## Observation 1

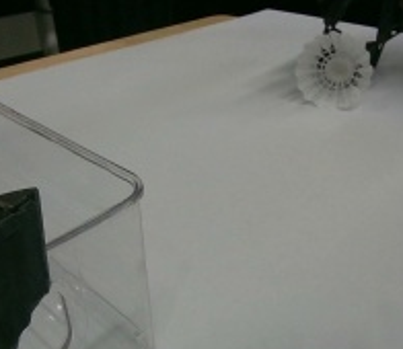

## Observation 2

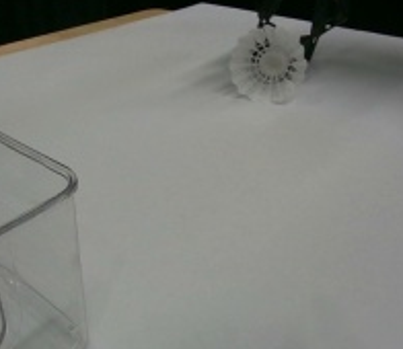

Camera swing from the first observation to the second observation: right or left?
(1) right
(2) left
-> 1
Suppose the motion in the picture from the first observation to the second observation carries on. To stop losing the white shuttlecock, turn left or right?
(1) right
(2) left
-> 2
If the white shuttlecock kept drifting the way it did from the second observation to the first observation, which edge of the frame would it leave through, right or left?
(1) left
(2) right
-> 2
